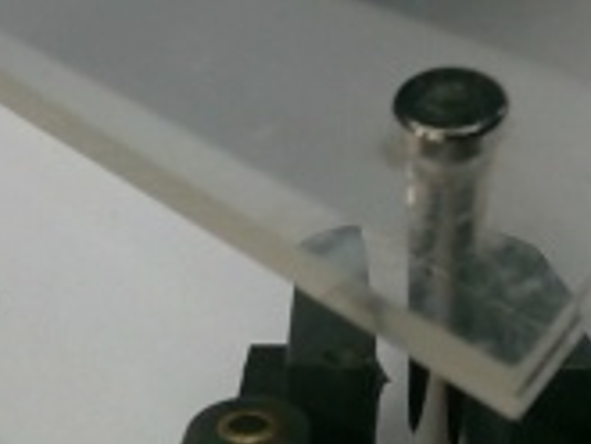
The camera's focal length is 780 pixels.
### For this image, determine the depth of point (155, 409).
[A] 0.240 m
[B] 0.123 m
B

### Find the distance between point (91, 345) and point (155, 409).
0.019 m

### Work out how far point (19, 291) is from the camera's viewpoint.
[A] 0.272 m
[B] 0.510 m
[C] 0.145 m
C

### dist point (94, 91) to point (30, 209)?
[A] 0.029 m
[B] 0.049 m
A

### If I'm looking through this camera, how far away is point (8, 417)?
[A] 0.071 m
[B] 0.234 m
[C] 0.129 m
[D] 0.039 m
C

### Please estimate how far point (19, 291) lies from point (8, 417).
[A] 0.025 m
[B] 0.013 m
A

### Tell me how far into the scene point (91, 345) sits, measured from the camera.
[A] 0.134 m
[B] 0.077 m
A

